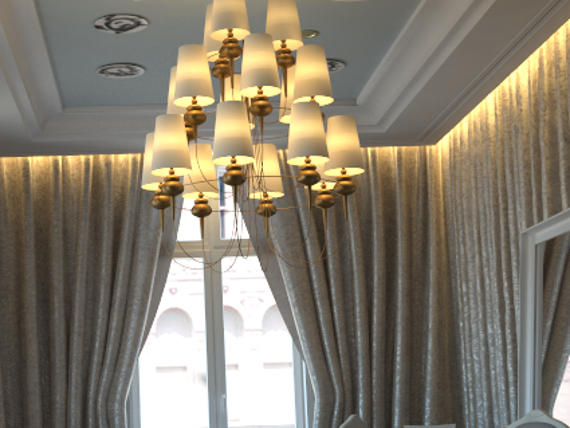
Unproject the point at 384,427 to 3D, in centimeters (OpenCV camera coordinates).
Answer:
(102, 221, 1240)

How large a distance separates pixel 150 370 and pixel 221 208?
2.92 metres

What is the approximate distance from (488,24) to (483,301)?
3.55 meters

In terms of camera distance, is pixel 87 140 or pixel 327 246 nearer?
pixel 87 140

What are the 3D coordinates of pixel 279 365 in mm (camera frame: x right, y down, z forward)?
(-92, 2464, 19312)

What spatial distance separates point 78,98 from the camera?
37.2 ft

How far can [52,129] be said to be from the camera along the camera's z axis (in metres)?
11.8

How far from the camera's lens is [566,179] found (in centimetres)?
940

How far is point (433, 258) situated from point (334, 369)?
5.27ft

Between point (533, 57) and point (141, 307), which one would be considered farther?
point (141, 307)

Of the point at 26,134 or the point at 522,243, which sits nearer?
the point at 522,243

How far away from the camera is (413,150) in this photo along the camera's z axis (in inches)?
520

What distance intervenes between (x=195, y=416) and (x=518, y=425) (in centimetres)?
1159

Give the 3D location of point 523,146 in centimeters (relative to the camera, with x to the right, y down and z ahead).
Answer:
(203, -57, 1045)

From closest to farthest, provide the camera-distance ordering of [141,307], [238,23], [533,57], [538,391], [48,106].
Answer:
[238,23] < [538,391] < [533,57] < [48,106] < [141,307]

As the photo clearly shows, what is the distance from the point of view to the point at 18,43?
9.33 meters

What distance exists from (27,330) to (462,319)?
14.8 feet

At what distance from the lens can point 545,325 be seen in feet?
30.2

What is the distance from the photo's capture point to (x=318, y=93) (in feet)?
24.9

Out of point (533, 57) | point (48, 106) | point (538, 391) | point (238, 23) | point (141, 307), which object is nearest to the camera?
point (238, 23)

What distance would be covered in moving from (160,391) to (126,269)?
7031 mm

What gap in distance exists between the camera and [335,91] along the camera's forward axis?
11.6 metres

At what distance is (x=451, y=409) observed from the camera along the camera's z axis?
41.9 feet
